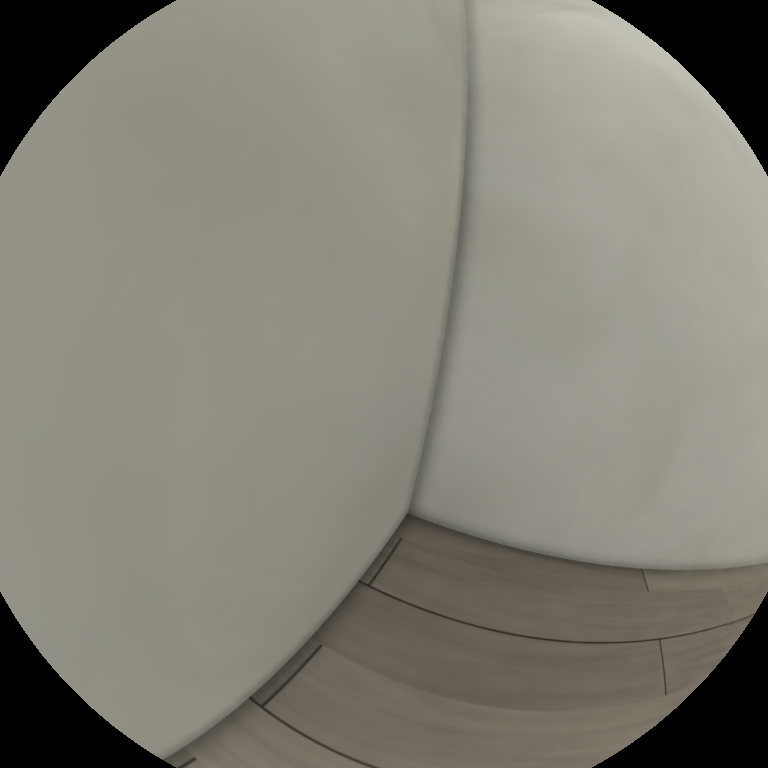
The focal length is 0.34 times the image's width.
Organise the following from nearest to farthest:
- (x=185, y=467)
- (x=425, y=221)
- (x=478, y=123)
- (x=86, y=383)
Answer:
1. (x=86, y=383)
2. (x=185, y=467)
3. (x=425, y=221)
4. (x=478, y=123)

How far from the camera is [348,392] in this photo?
206 millimetres

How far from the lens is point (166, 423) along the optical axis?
80 millimetres

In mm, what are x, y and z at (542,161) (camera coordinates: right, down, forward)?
(287, -402, 291)

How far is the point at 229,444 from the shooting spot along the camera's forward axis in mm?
113

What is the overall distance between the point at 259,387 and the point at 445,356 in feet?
1.239

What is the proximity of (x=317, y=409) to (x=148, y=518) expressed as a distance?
12.5 cm

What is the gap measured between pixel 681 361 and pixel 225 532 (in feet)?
2.109

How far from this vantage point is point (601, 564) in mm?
355

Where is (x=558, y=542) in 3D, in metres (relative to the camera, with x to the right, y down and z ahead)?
(0.374, 0.340, 0.404)

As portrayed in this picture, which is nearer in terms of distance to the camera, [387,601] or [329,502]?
[329,502]

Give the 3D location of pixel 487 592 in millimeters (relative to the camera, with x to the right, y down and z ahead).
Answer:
(187, 378, 345)

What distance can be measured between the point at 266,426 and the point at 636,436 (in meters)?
0.554

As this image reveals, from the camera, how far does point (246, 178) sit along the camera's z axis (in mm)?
79

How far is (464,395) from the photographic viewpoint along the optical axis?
45.4cm

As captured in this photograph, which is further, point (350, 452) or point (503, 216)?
point (503, 216)

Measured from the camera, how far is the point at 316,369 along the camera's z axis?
16.4 centimetres

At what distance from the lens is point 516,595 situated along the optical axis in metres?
0.330

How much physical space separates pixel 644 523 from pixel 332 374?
677 mm

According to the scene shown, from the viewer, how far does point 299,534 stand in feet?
0.602

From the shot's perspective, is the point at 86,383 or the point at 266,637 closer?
the point at 86,383

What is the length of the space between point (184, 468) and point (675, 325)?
63.0cm

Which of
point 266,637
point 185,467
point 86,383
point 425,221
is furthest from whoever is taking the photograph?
point 425,221
